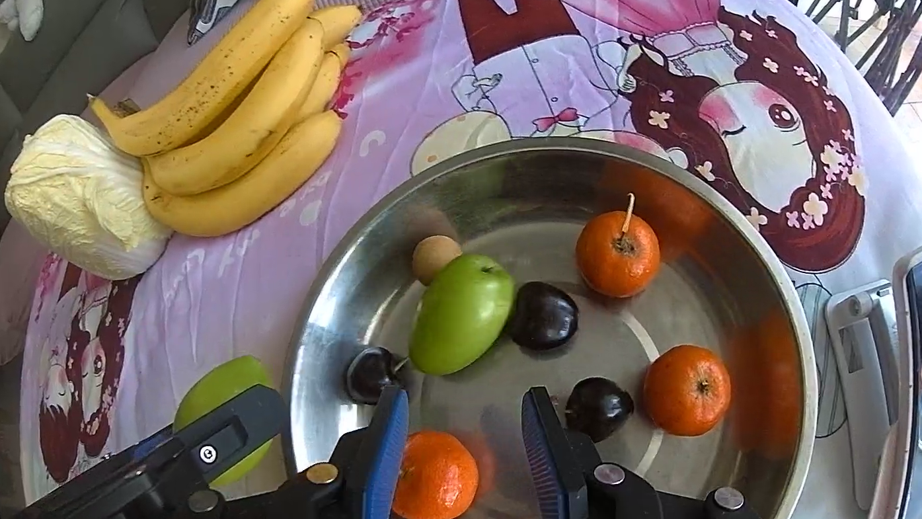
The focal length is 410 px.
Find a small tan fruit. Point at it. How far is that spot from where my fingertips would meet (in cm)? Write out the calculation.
Where the fingertips would meet: at (463, 401), depth ≈ 12.9 cm
Small tan fruit: at (436, 252), depth ≈ 19.3 cm
Ahead = object depth − fingertip depth = 19.3 − 12.9 = 6.4 cm
Right of the fingertips ≈ -1.2 cm
Down from the fingertips ≈ -5.4 cm
Total distance = √(ahead² + right² + down²) = √(6.4² + (-1.2)² + (-5.4)²) = 8.5 cm
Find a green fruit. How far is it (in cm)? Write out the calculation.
Position in the image: (465, 305)
Opposite edges: (433, 374), (488, 257)
Apparent span = √((488 − 433)² + (374 − 257)²) = 129 px
Real span ≈ 5.6 cm
Distance from the camera = focal length × real span ÷ apparent span = 410 × 5.6 ÷ 129 = 17.8 cm
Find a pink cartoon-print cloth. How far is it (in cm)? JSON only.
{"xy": [652, 46], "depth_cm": 21.7}
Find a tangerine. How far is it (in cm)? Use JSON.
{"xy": [436, 488], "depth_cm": 14.6}
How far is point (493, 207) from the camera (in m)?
0.203
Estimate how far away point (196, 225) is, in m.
0.257
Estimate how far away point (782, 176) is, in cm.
16.4
